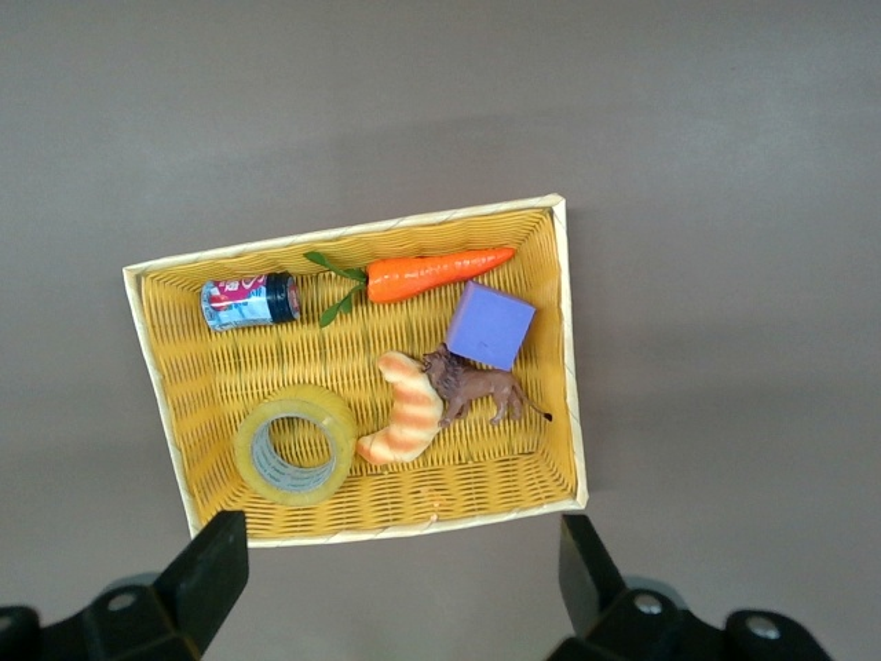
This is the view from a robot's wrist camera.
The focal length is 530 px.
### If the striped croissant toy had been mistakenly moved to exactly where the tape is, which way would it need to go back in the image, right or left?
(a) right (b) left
(a) right

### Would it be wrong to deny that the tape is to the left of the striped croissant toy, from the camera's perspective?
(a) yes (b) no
(a) yes

